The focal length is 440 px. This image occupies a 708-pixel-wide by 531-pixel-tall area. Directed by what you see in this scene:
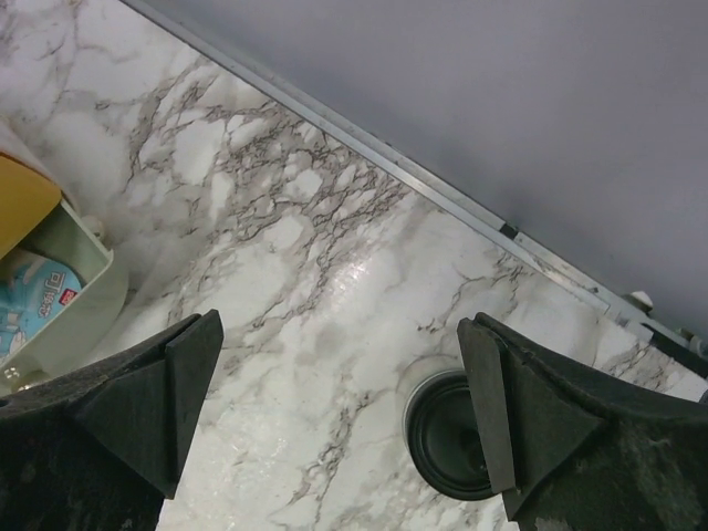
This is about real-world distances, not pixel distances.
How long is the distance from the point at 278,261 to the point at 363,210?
7.9cm

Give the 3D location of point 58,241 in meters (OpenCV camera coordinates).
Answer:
(-0.219, -0.020, 0.313)

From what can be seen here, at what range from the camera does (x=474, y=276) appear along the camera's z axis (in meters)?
0.337

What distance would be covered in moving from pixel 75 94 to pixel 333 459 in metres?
0.373

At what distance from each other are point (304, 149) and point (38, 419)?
1.024ft

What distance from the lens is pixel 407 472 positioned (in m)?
0.323

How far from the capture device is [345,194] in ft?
1.144

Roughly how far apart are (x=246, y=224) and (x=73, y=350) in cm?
15.1

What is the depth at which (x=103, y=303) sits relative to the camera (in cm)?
28.2

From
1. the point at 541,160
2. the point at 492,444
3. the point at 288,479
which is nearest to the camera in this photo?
the point at 492,444

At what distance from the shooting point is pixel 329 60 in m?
0.333

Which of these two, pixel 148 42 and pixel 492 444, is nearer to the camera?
pixel 492 444

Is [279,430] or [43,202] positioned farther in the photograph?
[279,430]

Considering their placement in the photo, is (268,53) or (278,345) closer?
(278,345)

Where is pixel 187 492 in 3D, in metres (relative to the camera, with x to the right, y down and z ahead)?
(-0.130, 0.172, 0.329)

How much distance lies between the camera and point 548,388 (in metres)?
0.084

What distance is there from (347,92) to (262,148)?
0.272 feet

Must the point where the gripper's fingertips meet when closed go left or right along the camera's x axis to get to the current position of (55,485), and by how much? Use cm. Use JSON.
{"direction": "left", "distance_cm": 4.3}

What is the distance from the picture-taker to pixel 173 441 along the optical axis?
0.113 metres

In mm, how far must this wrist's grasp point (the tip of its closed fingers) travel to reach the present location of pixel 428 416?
104

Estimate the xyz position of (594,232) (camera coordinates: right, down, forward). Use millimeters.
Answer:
(174, -26, 315)

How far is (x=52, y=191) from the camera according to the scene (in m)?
0.252

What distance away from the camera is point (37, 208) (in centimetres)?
24.7

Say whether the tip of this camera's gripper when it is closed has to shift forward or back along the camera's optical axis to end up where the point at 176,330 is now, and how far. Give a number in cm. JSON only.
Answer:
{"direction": "back", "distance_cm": 2.3}

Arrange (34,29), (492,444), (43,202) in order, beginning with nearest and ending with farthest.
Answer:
(492,444) < (43,202) < (34,29)

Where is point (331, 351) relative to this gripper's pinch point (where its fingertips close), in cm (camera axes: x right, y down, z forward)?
(-1.4, 4.4, 18.7)

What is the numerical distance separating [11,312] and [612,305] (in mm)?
456
